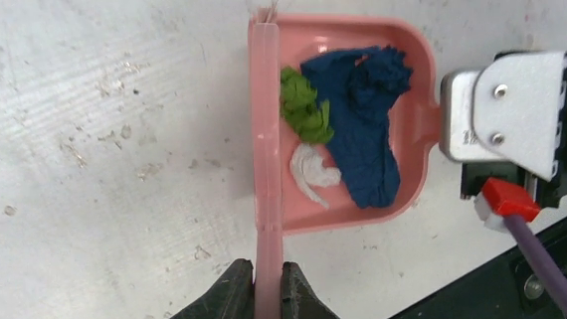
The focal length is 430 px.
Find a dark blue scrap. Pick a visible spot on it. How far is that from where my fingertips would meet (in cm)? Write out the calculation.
Where the fingertips would meet: pixel (268, 269), depth ≈ 14.9 cm
Dark blue scrap: pixel (362, 115), depth ≈ 30.6 cm
Forward = object depth − fingertip depth = 30.6 − 14.9 = 15.7 cm
Right of the fingertips ≈ 6.2 cm
Down from the fingertips ≈ -9.1 cm
Straight-line distance = √(forward² + right² + down²) = √(15.7² + 6.2² + (-9.1)²) = 19.2 cm
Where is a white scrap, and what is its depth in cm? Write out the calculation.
Pixel: (313, 170)
Opposite edges: (300, 189), (323, 166)
Size in the image = √((323 − 300)² + (189 − 166)²) = 33 px
True size ≈ 2.4 cm
Depth = focal length × true size ÷ size in the image = 430 × 2.4 ÷ 33 = 31.3 cm
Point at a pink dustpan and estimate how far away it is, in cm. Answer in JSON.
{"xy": [417, 60], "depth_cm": 30.6}
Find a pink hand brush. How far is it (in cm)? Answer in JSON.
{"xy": [266, 156], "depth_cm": 15.0}
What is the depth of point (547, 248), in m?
0.465
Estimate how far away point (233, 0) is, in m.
0.322
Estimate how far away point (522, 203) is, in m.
0.172
